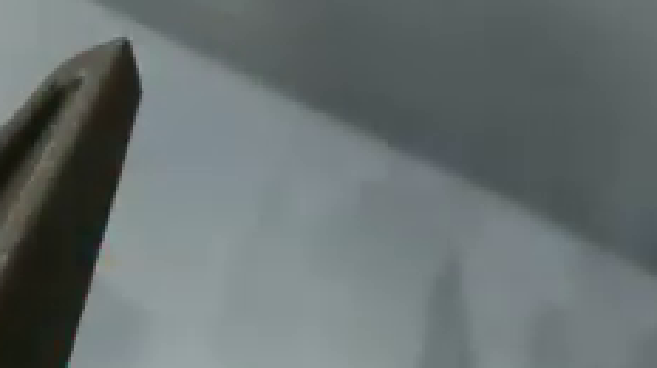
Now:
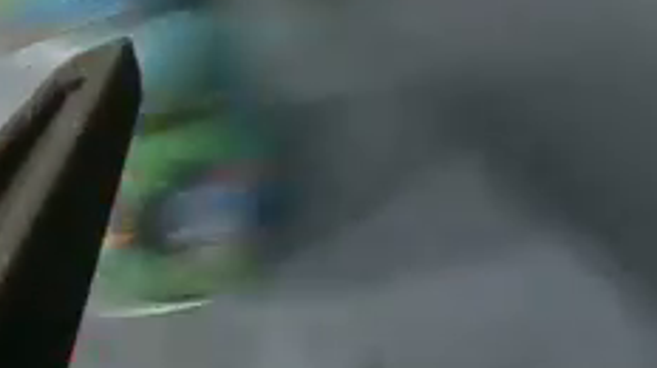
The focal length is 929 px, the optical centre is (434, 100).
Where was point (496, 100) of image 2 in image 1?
out of view
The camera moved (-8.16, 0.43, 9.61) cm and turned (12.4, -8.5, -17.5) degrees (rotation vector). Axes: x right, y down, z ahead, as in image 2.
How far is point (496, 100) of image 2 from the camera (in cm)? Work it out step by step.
Match in image 1: out of view, so can't triangulate
Depth ≈ 33.1 cm
